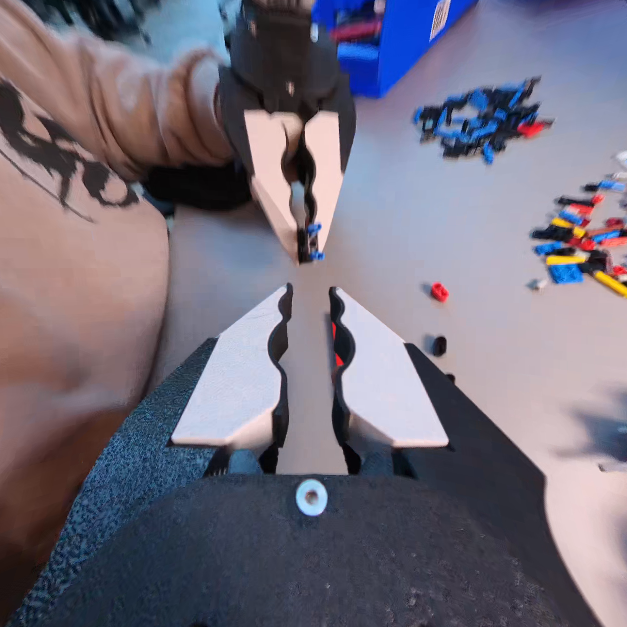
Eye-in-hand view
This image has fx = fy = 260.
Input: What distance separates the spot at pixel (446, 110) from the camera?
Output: ~29.9cm
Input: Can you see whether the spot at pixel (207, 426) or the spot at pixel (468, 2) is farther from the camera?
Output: the spot at pixel (468, 2)
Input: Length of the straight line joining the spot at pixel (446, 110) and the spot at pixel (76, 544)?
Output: ~41.8cm
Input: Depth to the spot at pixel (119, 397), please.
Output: ~20.9cm
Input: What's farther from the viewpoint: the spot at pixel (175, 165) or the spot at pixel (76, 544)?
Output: the spot at pixel (175, 165)
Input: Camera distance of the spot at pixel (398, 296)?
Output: ~22.0cm
